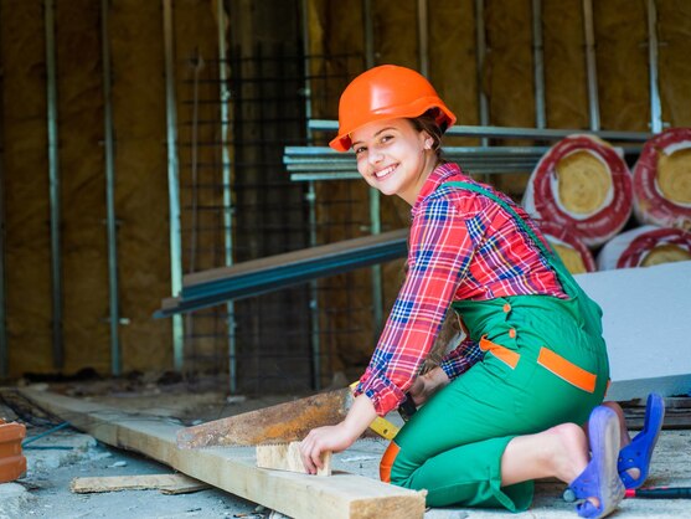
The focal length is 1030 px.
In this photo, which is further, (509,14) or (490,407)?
(509,14)

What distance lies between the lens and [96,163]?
8136 millimetres

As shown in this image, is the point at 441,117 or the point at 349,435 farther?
the point at 441,117

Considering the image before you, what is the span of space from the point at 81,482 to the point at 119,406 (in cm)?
248

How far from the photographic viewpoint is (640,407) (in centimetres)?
447

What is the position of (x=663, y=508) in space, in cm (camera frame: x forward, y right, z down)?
(227, 70, 55)

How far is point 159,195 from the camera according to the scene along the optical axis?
8104 millimetres

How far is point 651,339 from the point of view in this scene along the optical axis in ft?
14.9

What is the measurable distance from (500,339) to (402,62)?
5.91 metres

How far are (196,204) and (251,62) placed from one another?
1.24 m

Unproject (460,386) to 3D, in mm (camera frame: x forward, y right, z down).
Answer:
(2400, 269, 297)

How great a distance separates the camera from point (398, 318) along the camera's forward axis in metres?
2.29

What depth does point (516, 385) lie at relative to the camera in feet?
7.59

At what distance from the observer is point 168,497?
339 centimetres

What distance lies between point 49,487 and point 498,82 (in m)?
5.24

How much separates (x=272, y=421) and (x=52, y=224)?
5.55 m

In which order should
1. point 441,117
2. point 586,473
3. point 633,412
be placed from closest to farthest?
point 586,473 < point 441,117 < point 633,412

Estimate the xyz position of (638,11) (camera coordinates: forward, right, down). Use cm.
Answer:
(782, 223, -188)

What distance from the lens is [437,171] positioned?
2478 mm

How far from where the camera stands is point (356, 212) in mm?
7933

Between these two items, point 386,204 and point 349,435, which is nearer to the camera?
point 349,435

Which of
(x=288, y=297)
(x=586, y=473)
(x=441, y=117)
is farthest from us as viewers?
(x=288, y=297)

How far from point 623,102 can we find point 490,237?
5.85 metres
